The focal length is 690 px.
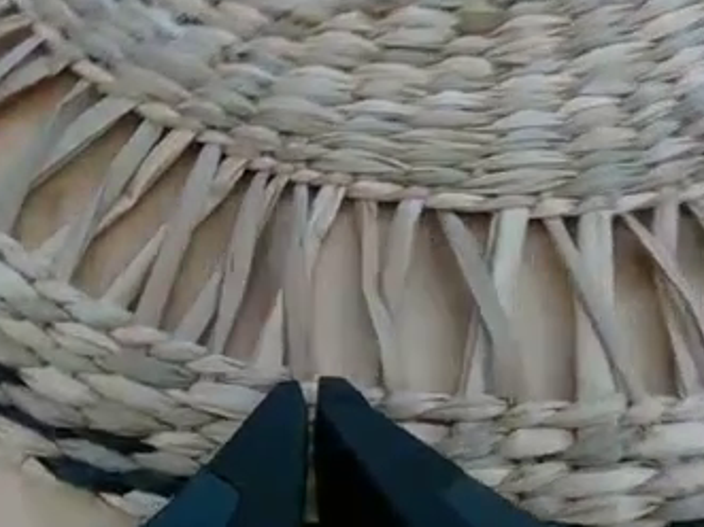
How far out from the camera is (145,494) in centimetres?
10.0

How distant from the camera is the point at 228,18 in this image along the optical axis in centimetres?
13.3

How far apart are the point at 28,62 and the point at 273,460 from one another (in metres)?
0.10

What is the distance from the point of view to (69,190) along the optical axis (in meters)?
0.12

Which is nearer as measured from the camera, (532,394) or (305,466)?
(305,466)

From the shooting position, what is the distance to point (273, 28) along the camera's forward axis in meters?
0.13

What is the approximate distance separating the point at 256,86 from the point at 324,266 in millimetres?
37

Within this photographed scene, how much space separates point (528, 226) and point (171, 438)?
71 millimetres

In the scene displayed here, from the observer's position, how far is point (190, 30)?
0.432 feet

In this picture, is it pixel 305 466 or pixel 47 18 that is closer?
pixel 305 466

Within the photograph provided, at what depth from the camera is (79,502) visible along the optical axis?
0.10m

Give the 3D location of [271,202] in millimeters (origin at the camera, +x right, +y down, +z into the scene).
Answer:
(-15, -11, 122)

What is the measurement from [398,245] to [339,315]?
0.02 m

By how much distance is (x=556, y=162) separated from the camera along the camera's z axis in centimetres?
12.9

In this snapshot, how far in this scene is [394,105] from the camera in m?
0.13

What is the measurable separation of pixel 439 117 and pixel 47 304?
0.08 metres

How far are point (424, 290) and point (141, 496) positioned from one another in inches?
2.28

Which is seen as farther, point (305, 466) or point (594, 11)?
point (594, 11)

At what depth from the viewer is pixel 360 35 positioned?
13.5 centimetres

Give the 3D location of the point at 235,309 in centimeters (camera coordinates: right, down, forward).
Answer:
(-2.0, 0.8, 11.3)

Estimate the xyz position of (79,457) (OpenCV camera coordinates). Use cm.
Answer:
(-4.3, 3.1, 10.1)
